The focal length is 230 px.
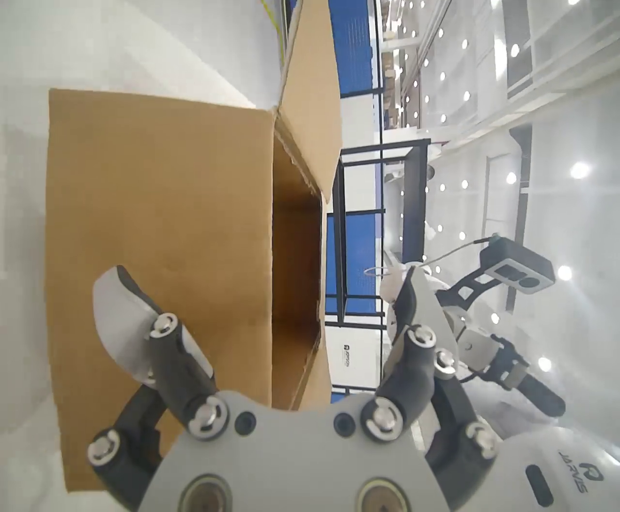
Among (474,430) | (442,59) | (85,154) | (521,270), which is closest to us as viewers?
(474,430)

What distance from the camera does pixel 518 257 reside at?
227mm

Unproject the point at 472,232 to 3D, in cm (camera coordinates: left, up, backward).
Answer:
(-408.1, 62.9, -520.4)

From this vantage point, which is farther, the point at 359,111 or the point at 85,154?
the point at 359,111

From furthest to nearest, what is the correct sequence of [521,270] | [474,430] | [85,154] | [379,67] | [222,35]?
1. [379,67]
2. [222,35]
3. [521,270]
4. [85,154]
5. [474,430]

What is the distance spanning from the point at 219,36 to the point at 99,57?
1.712m

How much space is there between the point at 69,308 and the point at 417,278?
17.9 cm

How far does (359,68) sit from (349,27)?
448 mm

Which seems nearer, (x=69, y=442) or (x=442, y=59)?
(x=69, y=442)

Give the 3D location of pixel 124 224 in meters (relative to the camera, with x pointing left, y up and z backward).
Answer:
(0.092, 0.019, -0.120)

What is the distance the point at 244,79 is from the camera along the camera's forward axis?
66.38 inches

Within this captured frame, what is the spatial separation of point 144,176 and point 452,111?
655.6 cm

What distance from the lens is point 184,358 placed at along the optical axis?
0.236ft

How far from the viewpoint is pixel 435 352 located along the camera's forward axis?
0.081 metres

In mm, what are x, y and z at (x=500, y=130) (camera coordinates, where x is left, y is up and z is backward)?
(-4287, 2732, -4558)

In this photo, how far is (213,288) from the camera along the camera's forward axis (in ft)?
0.444

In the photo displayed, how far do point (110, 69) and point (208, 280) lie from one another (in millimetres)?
221

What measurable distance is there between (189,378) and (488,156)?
6763 mm

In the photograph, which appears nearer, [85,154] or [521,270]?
[85,154]

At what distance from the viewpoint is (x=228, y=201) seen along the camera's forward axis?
13.3cm

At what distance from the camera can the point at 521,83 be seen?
11.355ft

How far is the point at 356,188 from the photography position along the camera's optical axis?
115.79 inches

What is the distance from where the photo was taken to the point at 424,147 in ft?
2.797
